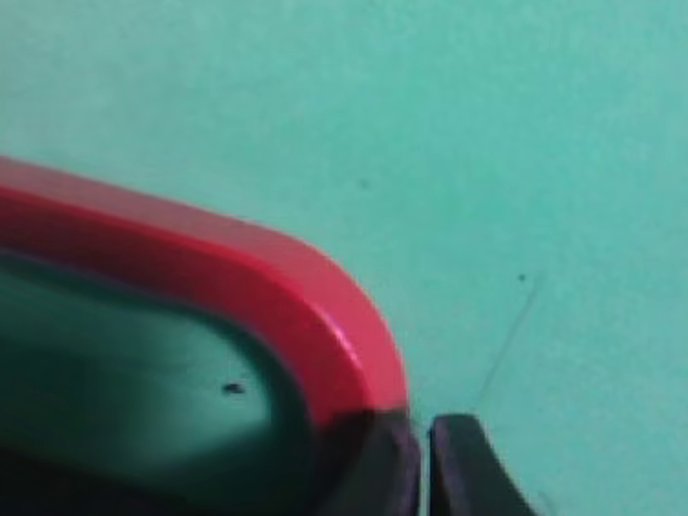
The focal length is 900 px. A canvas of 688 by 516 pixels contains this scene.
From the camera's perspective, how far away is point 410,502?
3.74 inches

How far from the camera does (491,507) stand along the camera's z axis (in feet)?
0.296

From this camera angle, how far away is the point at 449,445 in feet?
0.340

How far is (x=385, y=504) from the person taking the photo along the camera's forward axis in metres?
0.091

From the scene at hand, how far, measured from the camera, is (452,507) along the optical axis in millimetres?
91

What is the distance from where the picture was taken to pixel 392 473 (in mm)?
97
